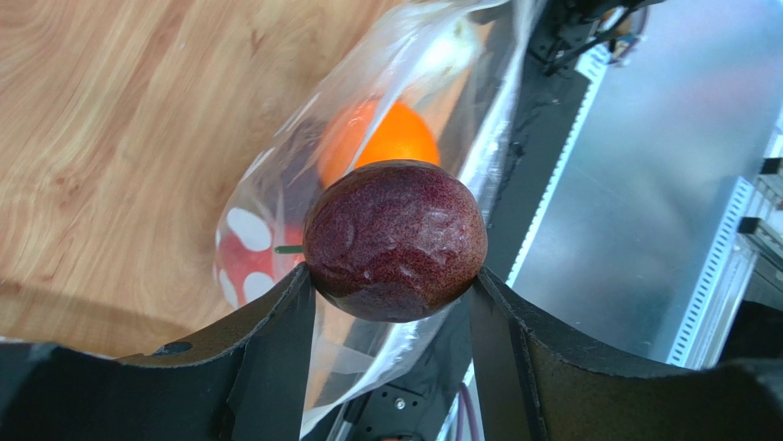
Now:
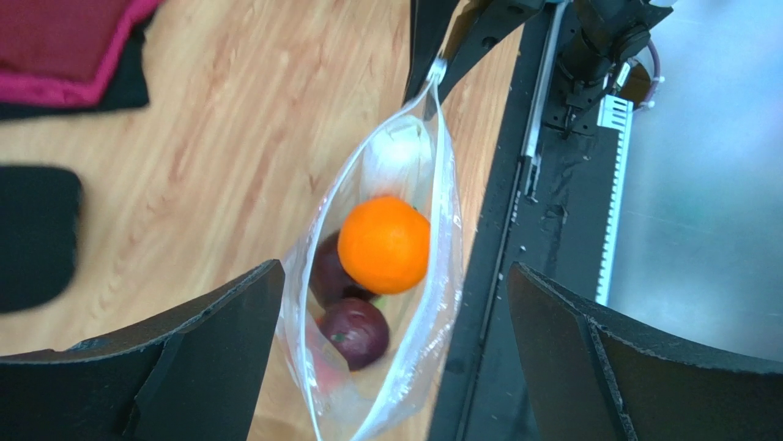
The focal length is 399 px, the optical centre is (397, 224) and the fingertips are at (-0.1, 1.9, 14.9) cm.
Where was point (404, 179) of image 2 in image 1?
[419, 85]
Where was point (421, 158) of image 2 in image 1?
[453, 66]
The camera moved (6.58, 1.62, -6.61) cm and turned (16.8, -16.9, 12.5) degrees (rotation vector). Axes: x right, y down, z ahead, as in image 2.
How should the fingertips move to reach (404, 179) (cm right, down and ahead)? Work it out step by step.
In image 1: (419, 85)
Lens distortion: small
Corrected for the turn = (419, 85) rotated by (-16.8, 16.9, -12.5) degrees = (519, 189)
Parallax in x = 519 - 404 = 115 px
Pixels from centre = 519 - 397 = 122 px
Depth = (focal length * move right - pixels from centre * move ahead) / parallax = (399 * 6.58 - 122 * (-6.61)) / 115 = (2625.42 - (-806.42)) / 115 = 3431.84 / 115 = 29.8 cm
Right of the camera = (x - centre x) * depth / focal length = (404 - 397) * 29.8 / 399 = 0.5 cm
Down from the camera = (y - centre y) * depth / focal length = (179 - 224) * 29.8 / 399 = -3.4 cm
Offset = (right, down, depth) - fingertips = (0.5, -3.4, 29.8) - (-0.1, 1.9, 14.9) = (0.6, -5.3, 14.9) cm
Between the fingers? no
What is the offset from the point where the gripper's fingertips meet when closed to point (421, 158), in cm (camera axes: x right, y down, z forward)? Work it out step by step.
In image 1: (453, 66)
Lens distortion: small
Corrected for the turn = (453, 66) rotated by (-16.8, 16.9, -12.5) degrees = (548, 163)
Parallax in x = 548 - 421 = 127 px
Pixels from centre = 548 - 397 = 151 px
Depth = (focal length * move right - pixels from centre * move ahead) / parallax = (399 * 6.58 - 151 * (-6.61)) / 127 = (2625.42 - (-998.11)) / 127 = 3623.53 / 127 = 28.5 cm
Right of the camera = (x - centre x) * depth / focal length = (421 - 397) * 28.5 / 399 = 1.7 cm
Down from the camera = (y - centre y) * depth / focal length = (158 - 224) * 28.5 / 399 = -4.7 cm
Offset = (right, down, depth) - fingertips = (1.7, -4.7, 28.5) - (-0.1, 1.9, 14.9) = (1.8, -6.6, 13.6) cm
Between the fingers? no
